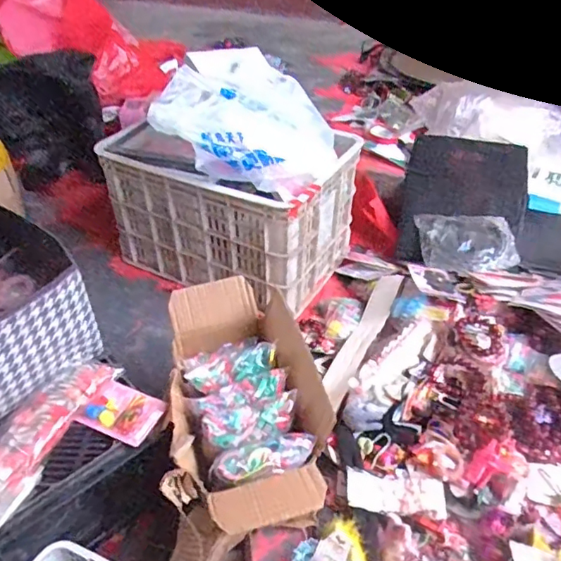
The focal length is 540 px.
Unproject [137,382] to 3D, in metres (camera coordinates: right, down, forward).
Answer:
(-0.309, 0.219, 1.172)

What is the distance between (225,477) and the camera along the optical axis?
67.5 centimetres

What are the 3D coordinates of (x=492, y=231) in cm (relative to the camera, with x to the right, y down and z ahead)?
(46.9, -10.9, 120.4)

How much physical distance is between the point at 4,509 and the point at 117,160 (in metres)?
0.696

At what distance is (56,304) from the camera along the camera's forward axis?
71.7 cm

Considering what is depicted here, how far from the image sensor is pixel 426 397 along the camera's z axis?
937mm

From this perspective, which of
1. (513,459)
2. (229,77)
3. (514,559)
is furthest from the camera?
(229,77)

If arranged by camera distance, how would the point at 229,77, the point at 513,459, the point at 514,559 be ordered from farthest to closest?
the point at 229,77 > the point at 513,459 > the point at 514,559

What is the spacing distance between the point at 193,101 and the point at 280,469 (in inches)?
28.32

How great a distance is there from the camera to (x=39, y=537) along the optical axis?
69.6 cm

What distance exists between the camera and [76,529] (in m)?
0.741

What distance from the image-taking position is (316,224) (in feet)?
3.682

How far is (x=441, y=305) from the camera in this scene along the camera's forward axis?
106.9 centimetres

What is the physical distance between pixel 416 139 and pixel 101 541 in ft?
3.834

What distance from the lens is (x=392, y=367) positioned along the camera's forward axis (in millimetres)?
975

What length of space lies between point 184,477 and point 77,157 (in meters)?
1.167

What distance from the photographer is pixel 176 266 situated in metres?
1.263

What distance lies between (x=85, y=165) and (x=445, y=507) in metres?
1.308

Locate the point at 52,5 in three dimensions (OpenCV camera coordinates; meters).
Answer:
(-0.641, -0.774, 1.529)

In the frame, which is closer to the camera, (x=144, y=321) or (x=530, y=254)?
(x=144, y=321)

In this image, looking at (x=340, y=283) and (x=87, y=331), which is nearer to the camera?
(x=87, y=331)

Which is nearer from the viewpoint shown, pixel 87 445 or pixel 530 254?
pixel 87 445

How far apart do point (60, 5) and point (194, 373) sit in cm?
129.7
